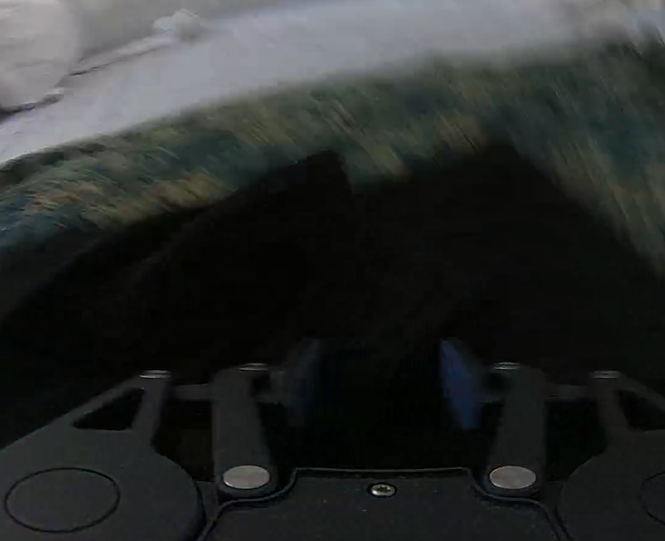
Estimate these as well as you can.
How long would a straight line from pixel 395,143 to pixel 65,475 be (cm)?
approximately 33.7 cm

the depth at pixel 268,64 (cm)?
approximately 62.3 cm

What depth does the camera see pixel 600,185 at (cm)?
approximately 26.6 cm

